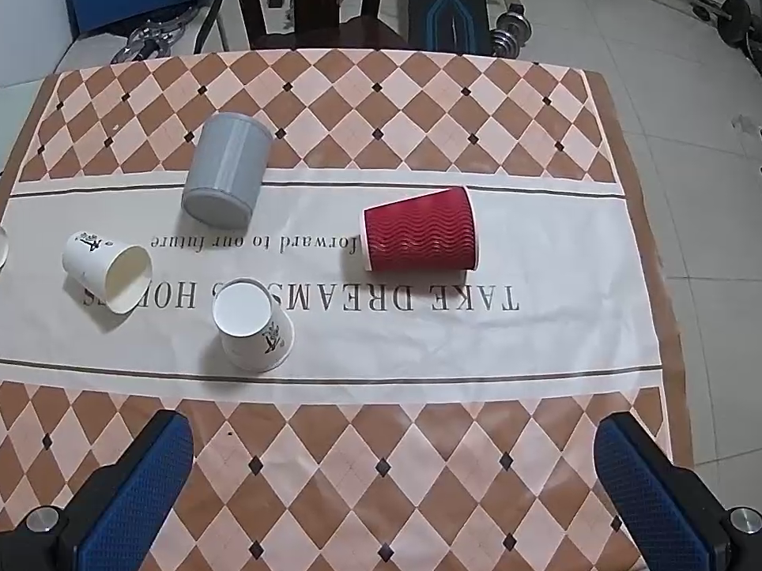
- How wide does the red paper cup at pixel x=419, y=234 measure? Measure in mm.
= 73
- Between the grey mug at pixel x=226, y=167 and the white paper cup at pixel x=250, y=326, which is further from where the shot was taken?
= grey mug
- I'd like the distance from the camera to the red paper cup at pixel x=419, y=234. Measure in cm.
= 45.9
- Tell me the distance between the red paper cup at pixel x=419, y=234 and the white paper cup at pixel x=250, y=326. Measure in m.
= 0.178
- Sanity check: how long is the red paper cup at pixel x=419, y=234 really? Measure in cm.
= 10.8
